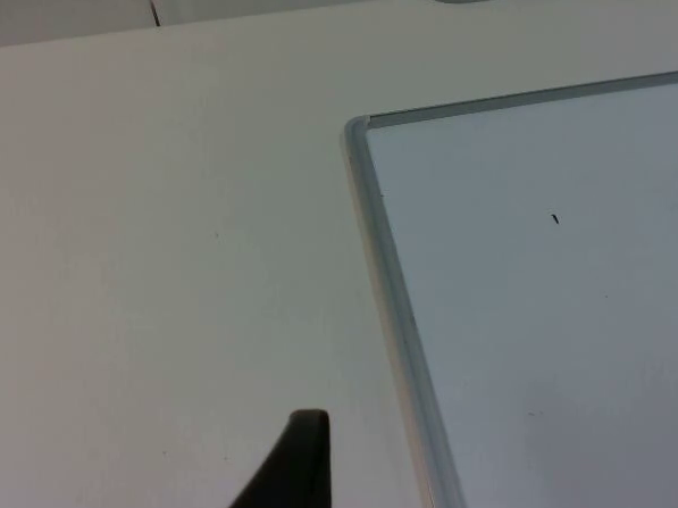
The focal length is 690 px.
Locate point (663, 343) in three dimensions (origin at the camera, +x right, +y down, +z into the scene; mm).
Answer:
(204, 57, 439)

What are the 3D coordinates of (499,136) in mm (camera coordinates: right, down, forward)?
(133, -97, 578)

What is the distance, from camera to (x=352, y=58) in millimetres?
668

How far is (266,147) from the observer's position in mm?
588

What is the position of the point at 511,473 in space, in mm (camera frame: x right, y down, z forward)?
(97, 123, 389)

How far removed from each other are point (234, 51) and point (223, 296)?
303 millimetres

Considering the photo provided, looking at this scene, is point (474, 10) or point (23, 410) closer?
point (23, 410)

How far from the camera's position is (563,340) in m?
0.444

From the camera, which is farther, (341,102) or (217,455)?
(341,102)

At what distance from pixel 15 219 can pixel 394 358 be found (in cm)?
31.5

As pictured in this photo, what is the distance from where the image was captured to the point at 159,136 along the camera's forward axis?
602 millimetres

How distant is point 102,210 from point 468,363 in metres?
0.304

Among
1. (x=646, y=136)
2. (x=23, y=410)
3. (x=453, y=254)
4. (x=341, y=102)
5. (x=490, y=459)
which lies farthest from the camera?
(x=341, y=102)

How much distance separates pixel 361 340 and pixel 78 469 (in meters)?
0.185

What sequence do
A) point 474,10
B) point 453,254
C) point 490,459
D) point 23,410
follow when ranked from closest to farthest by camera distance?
point 490,459 → point 23,410 → point 453,254 → point 474,10

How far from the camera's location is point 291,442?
0.103m

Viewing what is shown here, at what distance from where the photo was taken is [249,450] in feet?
1.337

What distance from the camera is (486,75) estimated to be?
2.090ft

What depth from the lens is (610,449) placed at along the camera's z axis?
39.5 centimetres

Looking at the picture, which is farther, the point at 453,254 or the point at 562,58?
the point at 562,58

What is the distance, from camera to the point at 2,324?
47.7cm

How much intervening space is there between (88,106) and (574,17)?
0.470m

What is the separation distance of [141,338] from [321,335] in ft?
0.393
